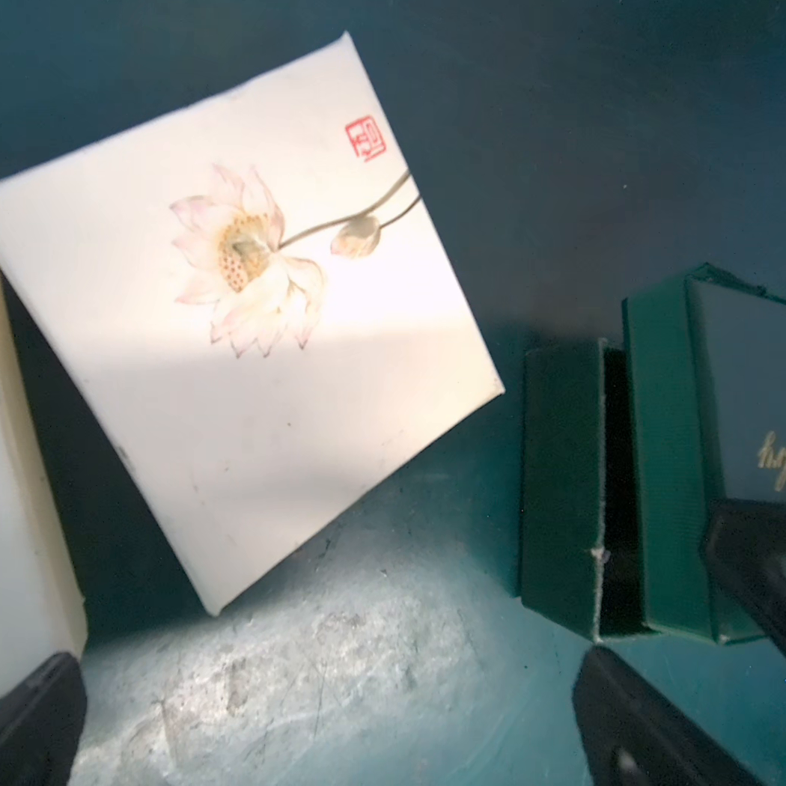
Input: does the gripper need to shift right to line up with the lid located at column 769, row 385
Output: Yes
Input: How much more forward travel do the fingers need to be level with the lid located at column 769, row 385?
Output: 0.055m
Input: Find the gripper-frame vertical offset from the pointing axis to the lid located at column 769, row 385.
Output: Up by 0.023m
